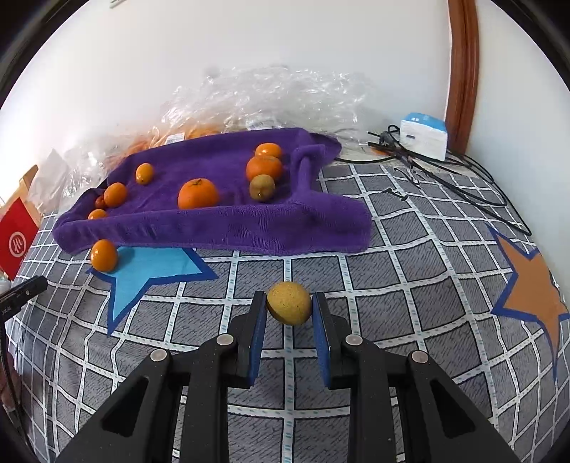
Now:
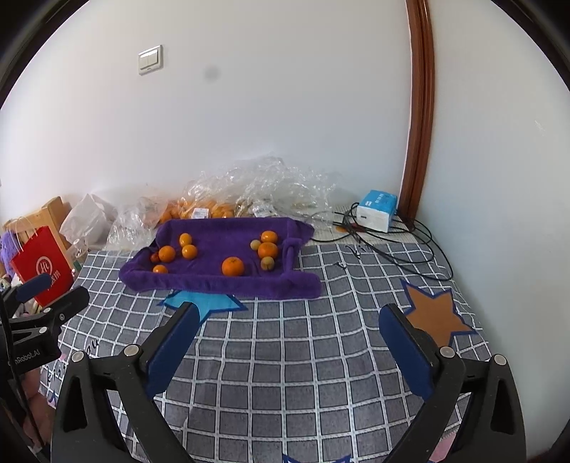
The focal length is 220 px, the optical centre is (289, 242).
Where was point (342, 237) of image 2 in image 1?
[386, 159]
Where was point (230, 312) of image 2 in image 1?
[182, 284]
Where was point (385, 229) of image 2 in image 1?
[441, 155]
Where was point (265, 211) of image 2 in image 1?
[263, 125]
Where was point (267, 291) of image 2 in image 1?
[259, 237]
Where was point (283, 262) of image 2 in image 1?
[292, 183]
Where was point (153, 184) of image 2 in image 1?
[125, 122]
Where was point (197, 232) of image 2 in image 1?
[164, 162]
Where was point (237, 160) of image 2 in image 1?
[226, 73]
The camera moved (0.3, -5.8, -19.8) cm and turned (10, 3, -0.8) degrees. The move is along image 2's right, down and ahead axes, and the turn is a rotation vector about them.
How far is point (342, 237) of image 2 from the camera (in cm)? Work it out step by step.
Match in image 1: (386, 159)
Lens distortion: too large to triangulate
Depth ≈ 51.1 cm
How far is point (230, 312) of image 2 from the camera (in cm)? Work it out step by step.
Match in image 1: (182, 284)
Lens distortion: too large to triangulate
Depth ≈ 34.6 cm
